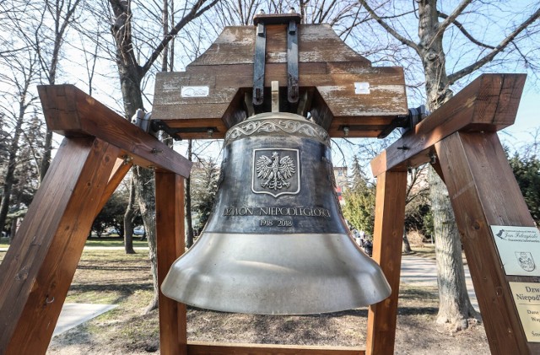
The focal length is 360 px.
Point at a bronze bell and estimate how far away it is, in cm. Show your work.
Position in the image: (276, 229)
Edge pixels: (276, 314), (278, 113)
Span in the image = sqrt((278 - 276)^2 + (314 - 113)^2) = 201 px
Real span: about 77.3 cm
Depth = focal length * real span / span in the image = 360 * 77.3 / 201 = 138.4 cm
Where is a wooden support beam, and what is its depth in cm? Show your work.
Position in the image: (169, 255)
Edge pixels: (167, 173), (172, 353)
Span in the image = sqrt((172 - 167)^2 + (353 - 173)^2) = 180 px
Real span: about 116.0 cm
Depth = focal length * real span / span in the image = 360 * 116.0 / 180 = 232.0 cm
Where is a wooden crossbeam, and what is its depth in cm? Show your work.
Position in the image: (105, 127)
Edge pixels: (38, 90), (188, 171)
Span in the image = sqrt((188 - 38)^2 + (171 - 90)^2) = 170 px
Real span: about 72.8 cm
Depth = focal length * real span / span in the image = 360 * 72.8 / 170 = 154.2 cm
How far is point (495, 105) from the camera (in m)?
1.36
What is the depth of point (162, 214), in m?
2.31
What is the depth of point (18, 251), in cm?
133.6
